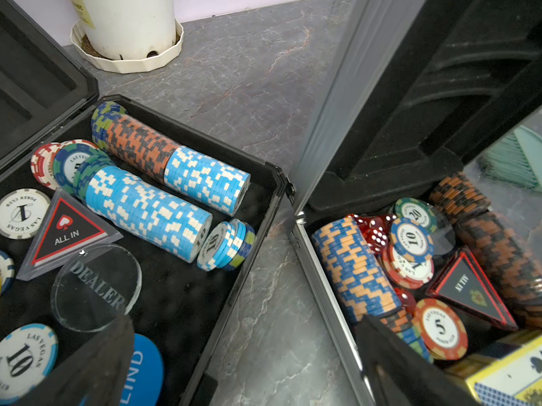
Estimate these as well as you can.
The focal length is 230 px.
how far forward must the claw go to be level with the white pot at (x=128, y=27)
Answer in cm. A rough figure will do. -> 31 centimeters
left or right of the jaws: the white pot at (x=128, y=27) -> left
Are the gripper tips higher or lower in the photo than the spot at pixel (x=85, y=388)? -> higher
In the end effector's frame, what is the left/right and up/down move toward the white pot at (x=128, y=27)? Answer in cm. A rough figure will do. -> left: 15 centimeters / up: 15 centimeters
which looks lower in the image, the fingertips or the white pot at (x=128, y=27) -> the fingertips
